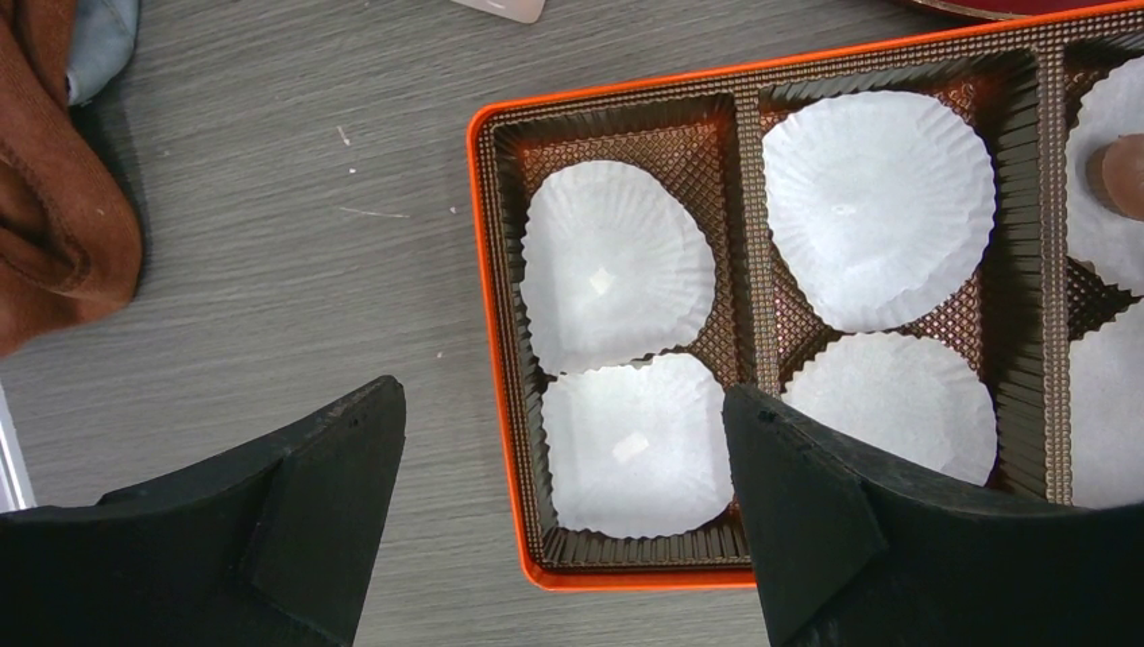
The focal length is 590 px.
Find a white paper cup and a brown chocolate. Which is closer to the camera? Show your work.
White paper cup: at (633, 418), depth ≈ 28.0 cm
Brown chocolate: at (1113, 171), depth ≈ 22.5 cm
Compare the depths: 22.5 < 28.0
Closer: brown chocolate
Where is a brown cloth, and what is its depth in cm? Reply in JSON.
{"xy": [69, 225], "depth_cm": 28.7}
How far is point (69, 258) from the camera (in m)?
0.289
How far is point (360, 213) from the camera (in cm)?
29.4
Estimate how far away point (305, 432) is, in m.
0.104
